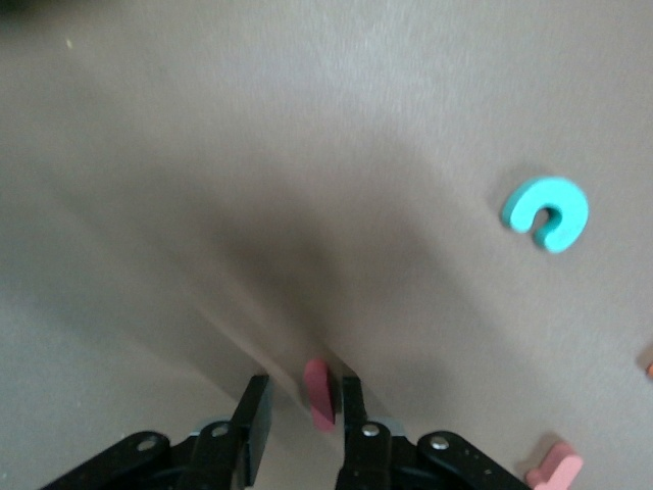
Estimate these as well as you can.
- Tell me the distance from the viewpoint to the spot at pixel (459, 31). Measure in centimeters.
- 12.0 centimeters
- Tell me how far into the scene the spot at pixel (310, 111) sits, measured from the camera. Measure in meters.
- 0.128 meters
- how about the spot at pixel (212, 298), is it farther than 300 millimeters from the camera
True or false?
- False
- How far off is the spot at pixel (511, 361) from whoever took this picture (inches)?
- 5.9 inches
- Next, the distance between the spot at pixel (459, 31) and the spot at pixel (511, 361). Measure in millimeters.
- 118 millimeters
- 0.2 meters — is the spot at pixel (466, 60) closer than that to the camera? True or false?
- True
